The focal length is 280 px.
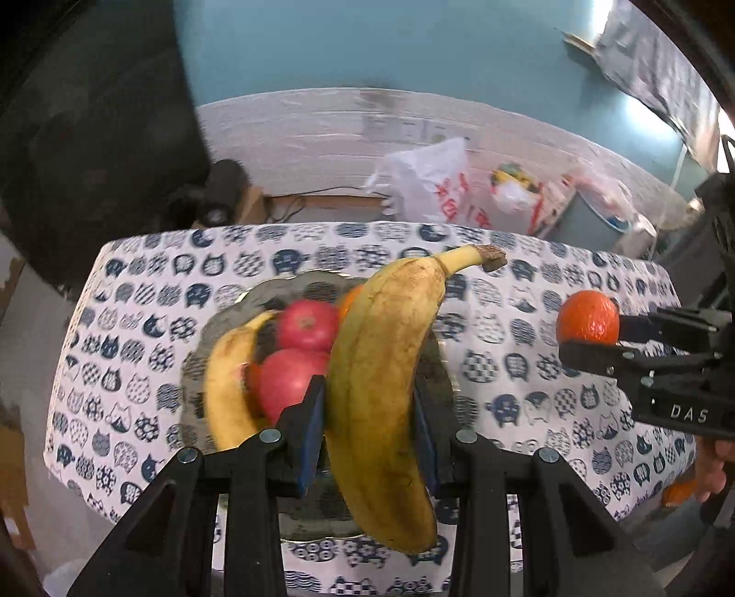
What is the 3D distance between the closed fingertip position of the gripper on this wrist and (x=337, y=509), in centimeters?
15.9

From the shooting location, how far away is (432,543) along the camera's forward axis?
9.4 cm

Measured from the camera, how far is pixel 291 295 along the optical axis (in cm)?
30.9

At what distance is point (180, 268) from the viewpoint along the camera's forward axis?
32.4 cm

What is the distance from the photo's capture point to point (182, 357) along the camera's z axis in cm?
27.9

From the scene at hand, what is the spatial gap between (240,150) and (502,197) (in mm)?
778

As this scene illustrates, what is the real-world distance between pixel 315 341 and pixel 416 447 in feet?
0.516

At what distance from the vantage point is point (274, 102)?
0.591 m

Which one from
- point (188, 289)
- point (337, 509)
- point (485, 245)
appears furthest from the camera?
point (188, 289)

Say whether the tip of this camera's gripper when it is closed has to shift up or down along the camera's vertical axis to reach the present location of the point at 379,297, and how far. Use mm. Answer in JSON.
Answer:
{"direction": "up", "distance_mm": 40}

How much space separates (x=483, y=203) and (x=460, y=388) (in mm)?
630

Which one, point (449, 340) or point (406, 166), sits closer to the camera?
point (449, 340)

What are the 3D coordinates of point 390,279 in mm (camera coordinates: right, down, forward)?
(10, -13, 117)

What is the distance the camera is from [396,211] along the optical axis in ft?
2.512

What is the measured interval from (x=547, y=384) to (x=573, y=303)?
0.166m

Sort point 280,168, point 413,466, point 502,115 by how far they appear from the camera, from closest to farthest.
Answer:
1. point 413,466
2. point 502,115
3. point 280,168

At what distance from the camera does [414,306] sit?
11.0cm

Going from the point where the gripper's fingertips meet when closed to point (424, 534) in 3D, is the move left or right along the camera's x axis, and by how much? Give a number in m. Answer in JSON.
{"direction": "right", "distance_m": 0.026}

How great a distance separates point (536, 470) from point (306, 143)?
2.886ft

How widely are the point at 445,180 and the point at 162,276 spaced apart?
2.174 feet

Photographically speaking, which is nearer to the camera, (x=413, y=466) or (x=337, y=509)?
(x=413, y=466)

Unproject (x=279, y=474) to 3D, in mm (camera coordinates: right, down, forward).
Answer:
(-24, 46, 66)

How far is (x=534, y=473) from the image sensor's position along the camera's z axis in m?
0.060

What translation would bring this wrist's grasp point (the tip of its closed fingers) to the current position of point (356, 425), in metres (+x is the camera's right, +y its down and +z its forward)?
(-0.003, 0.007, -0.035)

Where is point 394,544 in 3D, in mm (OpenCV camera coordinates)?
(13, 106, 94)

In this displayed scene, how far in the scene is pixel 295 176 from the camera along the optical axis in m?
0.820

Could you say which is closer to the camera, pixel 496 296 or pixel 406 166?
pixel 496 296
